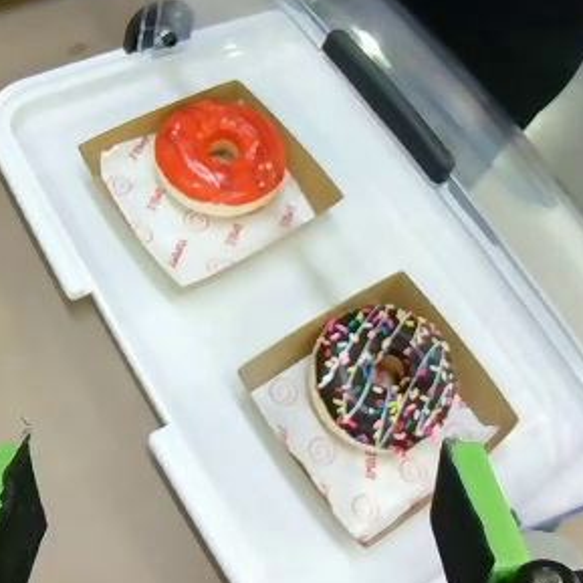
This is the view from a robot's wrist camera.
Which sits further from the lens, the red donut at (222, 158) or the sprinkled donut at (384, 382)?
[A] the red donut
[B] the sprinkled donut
A

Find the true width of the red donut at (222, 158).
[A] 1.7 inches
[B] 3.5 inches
B

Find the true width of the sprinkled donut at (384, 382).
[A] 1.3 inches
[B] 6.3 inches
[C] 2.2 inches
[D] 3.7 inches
D

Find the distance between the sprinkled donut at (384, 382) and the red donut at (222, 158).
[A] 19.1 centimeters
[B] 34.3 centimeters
A

